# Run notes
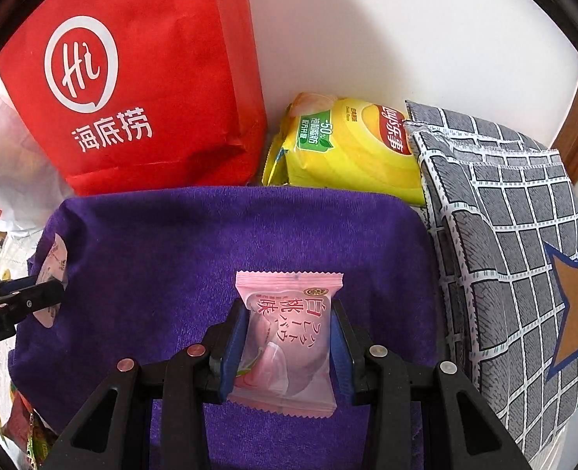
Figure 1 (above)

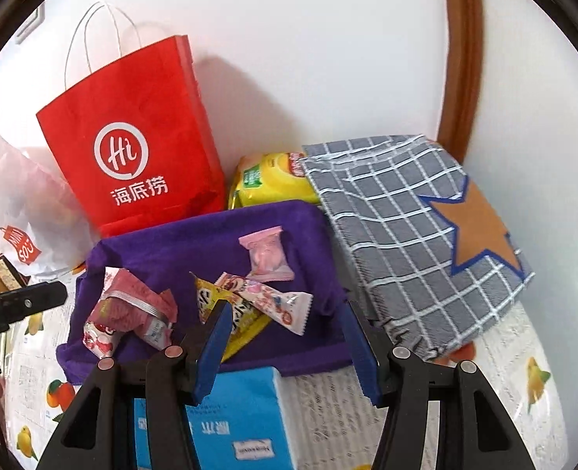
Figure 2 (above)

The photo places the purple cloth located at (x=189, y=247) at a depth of 12.5 inches.
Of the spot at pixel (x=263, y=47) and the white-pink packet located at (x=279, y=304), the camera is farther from the spot at pixel (x=263, y=47).
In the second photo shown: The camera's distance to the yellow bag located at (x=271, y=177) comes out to 13.8 inches.
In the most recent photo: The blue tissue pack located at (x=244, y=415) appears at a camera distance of 5.0 inches.
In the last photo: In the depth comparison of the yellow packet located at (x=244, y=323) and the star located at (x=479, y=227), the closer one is the yellow packet.
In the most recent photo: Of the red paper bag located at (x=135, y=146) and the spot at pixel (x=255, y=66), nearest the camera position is the red paper bag located at (x=135, y=146).
